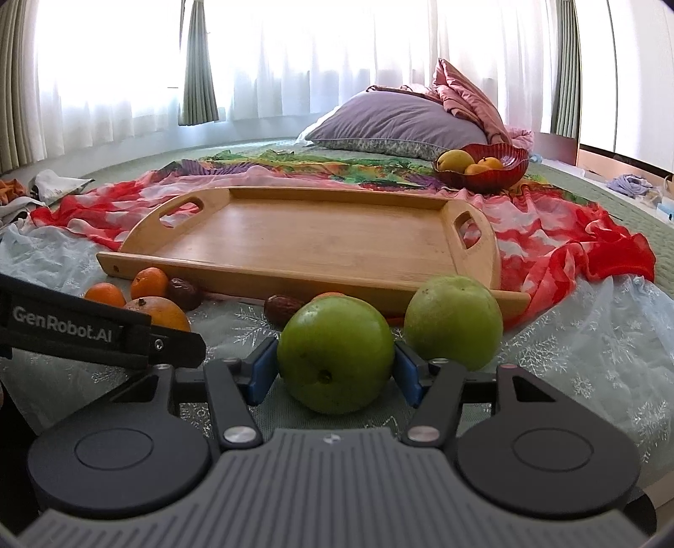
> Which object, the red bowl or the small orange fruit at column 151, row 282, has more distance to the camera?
The red bowl, by depth.
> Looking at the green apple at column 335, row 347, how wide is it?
About 4.6 centimetres.
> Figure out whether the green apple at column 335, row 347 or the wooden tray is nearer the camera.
The green apple, I think.
